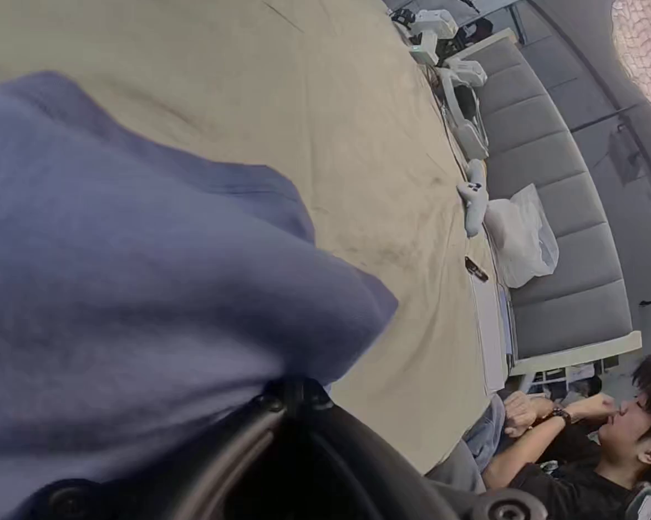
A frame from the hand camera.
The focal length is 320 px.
The distance from the camera to the spot at [52, 163] is 2.6in.
The distance from the camera to the spot at [498, 379] is 17.5in.
The distance from the camera to the spot at [49, 114] is 2.6in.
The distance from the camera to the spot at [381, 172] is 10.1in.
